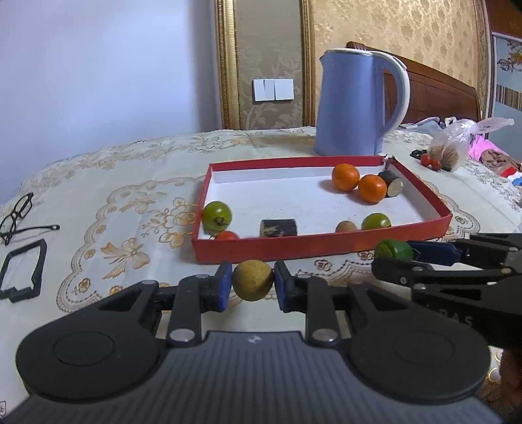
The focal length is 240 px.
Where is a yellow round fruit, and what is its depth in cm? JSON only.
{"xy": [253, 277], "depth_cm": 13.2}
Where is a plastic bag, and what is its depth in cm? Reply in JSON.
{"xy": [450, 144], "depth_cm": 38.7}
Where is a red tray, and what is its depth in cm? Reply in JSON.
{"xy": [287, 187], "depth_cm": 36.4}
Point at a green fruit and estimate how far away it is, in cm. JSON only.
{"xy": [377, 219], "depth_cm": 24.0}
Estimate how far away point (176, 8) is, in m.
0.68
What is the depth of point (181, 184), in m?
0.39
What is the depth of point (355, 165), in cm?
39.1
